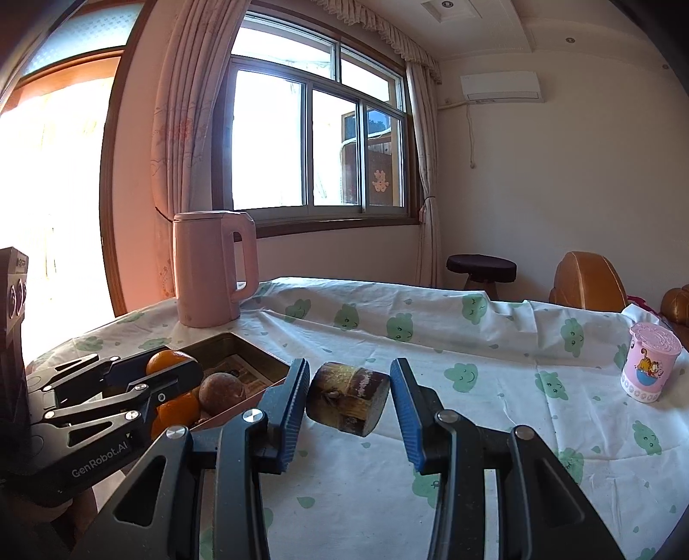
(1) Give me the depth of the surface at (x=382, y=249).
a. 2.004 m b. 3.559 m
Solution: a. 2.004 m
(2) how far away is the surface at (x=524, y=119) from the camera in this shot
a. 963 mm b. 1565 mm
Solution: b. 1565 mm
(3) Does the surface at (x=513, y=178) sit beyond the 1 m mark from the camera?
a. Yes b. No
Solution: a. Yes
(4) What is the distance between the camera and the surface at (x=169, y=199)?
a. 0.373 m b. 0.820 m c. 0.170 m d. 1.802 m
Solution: b. 0.820 m
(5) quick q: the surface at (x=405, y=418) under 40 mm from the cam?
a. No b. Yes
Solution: a. No
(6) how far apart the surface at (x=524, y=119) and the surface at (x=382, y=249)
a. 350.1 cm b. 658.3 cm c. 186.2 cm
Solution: c. 186.2 cm
